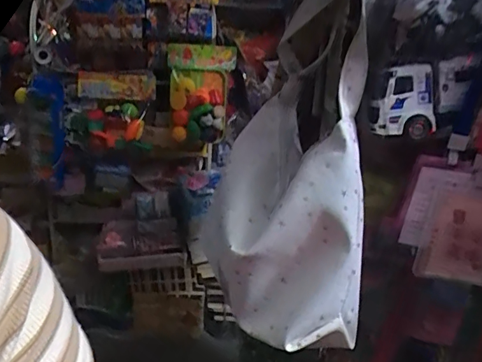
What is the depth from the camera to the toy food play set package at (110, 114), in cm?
154.1
